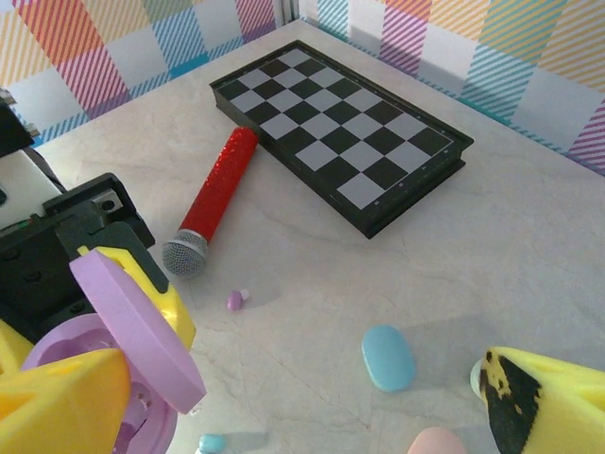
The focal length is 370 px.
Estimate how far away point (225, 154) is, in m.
0.492
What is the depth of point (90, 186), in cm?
17.3
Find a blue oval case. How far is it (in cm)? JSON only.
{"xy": [388, 357], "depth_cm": 33.5}
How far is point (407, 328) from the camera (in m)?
0.374
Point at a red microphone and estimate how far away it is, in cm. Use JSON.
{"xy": [217, 200], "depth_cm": 45.5}
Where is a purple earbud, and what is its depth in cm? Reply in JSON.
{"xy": [234, 300], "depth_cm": 39.5}
